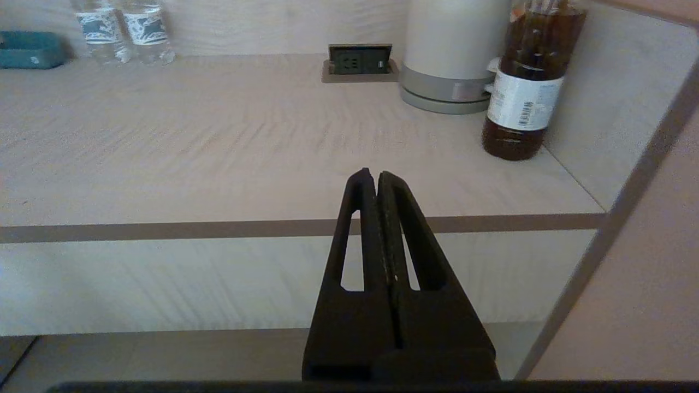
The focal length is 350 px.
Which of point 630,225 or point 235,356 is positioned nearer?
point 630,225

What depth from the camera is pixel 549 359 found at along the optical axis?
44.7 centimetres

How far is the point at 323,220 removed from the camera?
311 millimetres

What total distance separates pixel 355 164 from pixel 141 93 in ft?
1.32

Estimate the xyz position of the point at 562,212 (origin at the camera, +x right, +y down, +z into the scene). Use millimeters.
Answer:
(187, 12, 313)

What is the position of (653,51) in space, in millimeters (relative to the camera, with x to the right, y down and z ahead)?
(226, -110, 263)

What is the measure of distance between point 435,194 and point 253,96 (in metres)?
0.34

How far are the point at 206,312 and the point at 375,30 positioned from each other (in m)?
0.59

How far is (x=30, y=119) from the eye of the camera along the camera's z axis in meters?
0.48

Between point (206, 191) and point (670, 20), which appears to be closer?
point (670, 20)

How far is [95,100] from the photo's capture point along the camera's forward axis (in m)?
0.54

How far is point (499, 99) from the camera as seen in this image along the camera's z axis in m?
0.35

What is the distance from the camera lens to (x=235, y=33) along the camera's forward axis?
2.264 ft

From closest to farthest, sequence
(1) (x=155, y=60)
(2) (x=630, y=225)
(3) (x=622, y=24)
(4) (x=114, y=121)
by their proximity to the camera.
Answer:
(3) (x=622, y=24)
(2) (x=630, y=225)
(4) (x=114, y=121)
(1) (x=155, y=60)

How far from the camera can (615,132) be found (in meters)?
0.30

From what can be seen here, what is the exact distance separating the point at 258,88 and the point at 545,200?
44.6 centimetres

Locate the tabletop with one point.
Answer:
(218, 147)

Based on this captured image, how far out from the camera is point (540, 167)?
368mm
